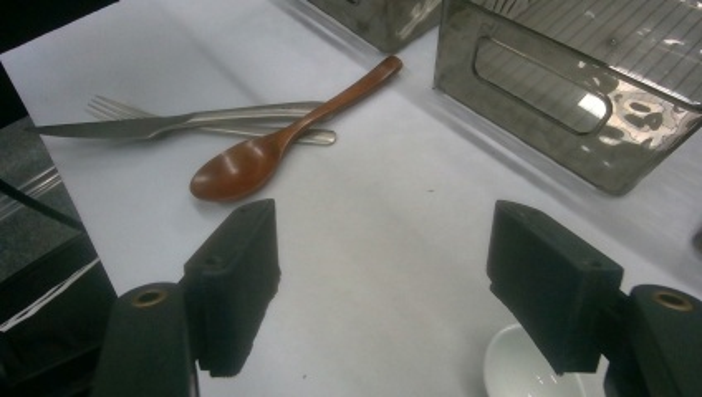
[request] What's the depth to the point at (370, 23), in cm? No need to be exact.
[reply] 29cm
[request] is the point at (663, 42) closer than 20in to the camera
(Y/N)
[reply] Y
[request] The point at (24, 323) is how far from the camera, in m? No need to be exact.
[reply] 0.27m
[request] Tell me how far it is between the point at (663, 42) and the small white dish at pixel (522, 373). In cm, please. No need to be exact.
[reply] 28cm
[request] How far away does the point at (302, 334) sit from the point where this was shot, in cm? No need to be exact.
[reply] 20cm
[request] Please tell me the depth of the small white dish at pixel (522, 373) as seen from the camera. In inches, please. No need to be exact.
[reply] 7in
